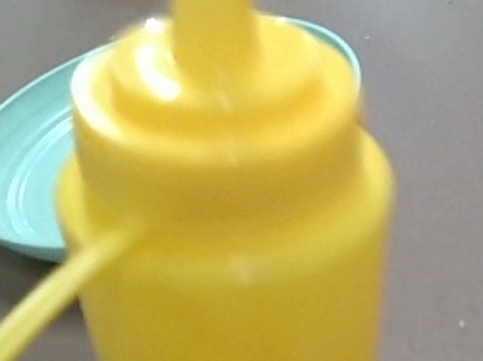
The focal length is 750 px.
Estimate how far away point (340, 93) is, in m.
0.094
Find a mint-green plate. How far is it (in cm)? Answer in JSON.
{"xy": [14, 155], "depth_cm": 38.0}
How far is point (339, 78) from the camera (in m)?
0.096
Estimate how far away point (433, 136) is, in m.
0.344
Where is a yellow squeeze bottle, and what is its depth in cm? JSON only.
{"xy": [225, 143], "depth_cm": 8.6}
